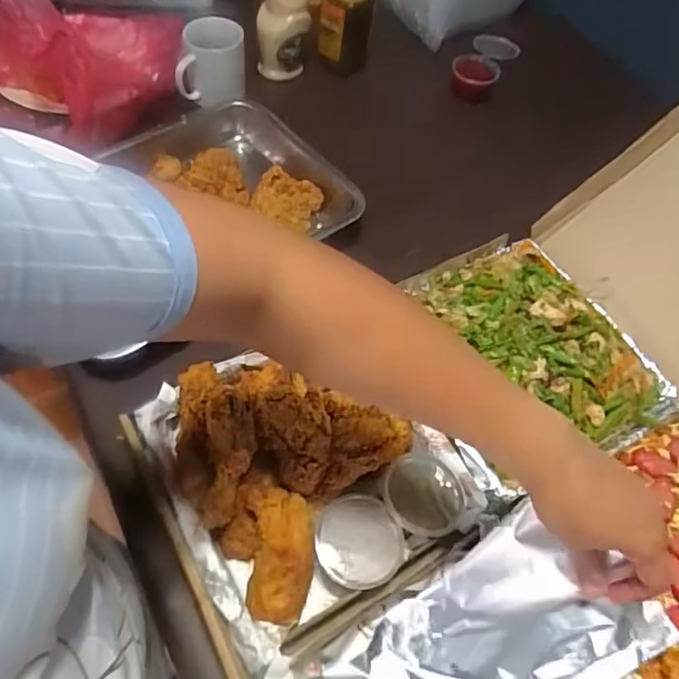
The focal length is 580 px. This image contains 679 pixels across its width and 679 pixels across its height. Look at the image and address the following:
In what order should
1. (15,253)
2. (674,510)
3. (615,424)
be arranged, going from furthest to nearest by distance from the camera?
(615,424), (674,510), (15,253)

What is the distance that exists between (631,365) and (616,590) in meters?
0.23

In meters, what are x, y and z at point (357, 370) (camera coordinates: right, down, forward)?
(0.009, 0.016, 0.310)

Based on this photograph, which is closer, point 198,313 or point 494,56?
point 198,313

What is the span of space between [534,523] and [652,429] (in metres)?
0.21

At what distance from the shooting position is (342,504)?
480 millimetres

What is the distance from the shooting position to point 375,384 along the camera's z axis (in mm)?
317

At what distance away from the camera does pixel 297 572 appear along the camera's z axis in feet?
1.47

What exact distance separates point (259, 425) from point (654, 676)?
0.34 metres

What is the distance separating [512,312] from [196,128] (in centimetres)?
50.6

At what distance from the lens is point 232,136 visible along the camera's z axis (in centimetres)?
75.0

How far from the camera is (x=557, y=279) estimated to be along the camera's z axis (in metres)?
0.59

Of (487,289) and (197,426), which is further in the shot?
(487,289)

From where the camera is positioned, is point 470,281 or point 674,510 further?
point 470,281

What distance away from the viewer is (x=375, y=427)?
0.47 meters

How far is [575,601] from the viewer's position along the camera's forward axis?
1.370ft

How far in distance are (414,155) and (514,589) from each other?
0.86 m

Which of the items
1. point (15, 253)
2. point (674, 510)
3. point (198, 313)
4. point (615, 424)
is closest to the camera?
point (15, 253)

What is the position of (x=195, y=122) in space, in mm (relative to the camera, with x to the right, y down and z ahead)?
(-198, -298, 778)

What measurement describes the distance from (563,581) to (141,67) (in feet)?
2.40

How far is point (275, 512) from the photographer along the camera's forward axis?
44.8 centimetres

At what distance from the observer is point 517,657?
0.42m

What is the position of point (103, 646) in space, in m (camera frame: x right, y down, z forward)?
(-0.118, 0.153, 0.293)
